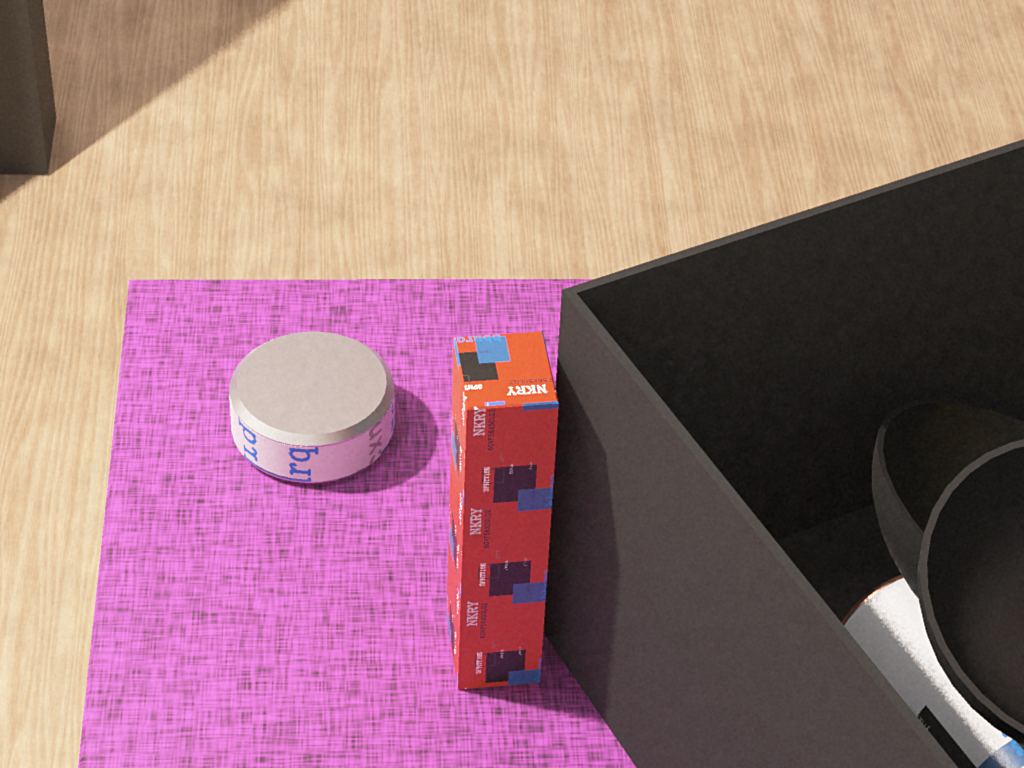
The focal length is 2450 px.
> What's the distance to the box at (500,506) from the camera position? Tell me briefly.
The estimated depth of the box at (500,506) from the camera is 1081 mm.
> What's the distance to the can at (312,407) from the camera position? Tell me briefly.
The estimated depth of the can at (312,407) from the camera is 1251 mm.
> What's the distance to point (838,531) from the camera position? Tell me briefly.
The estimated depth of point (838,531) from the camera is 1245 mm.
